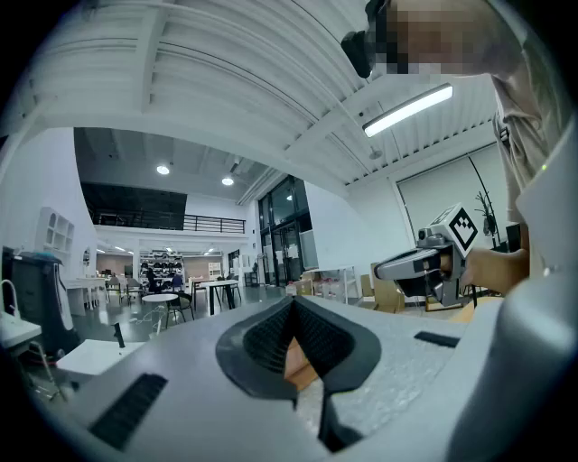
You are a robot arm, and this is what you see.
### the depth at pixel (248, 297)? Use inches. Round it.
Maybe 167 inches.

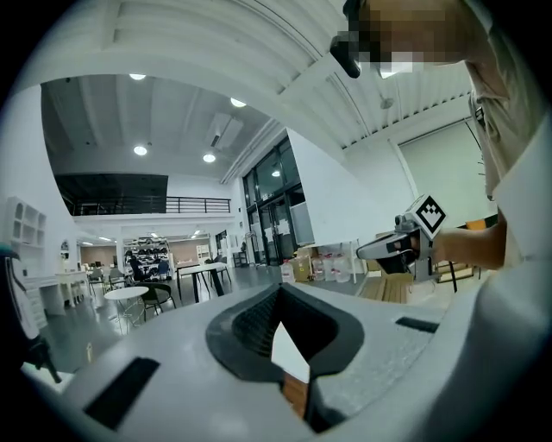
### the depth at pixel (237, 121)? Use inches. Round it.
Maybe 156 inches.

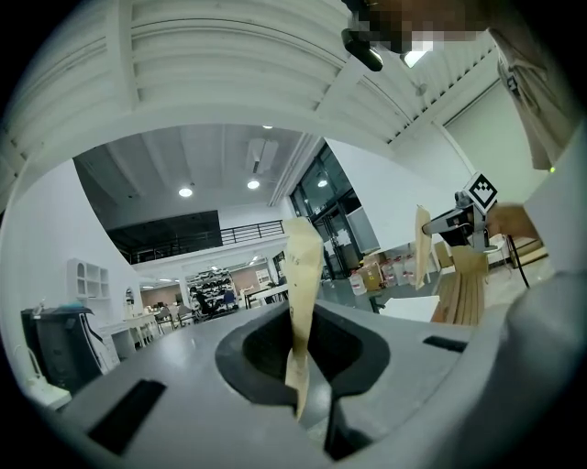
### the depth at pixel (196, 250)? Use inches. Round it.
Maybe 237 inches.

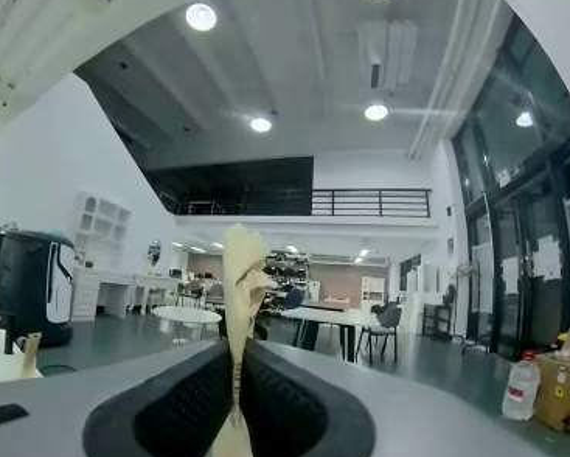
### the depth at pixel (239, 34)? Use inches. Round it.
Maybe 174 inches.

